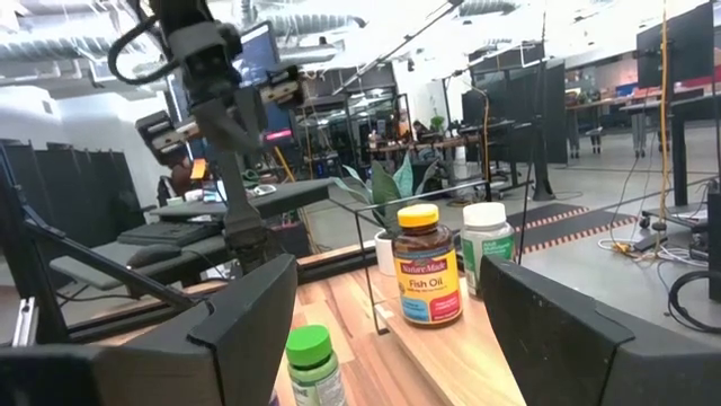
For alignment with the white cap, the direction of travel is right.
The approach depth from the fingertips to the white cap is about 31.8 centimeters.
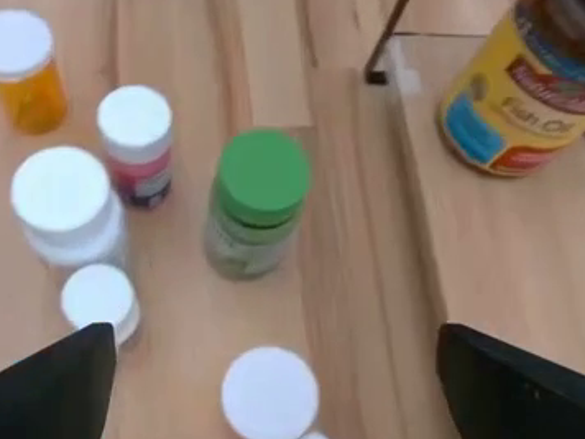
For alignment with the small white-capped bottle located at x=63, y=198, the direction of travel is left.
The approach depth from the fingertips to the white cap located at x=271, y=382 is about 11.2 centimeters.
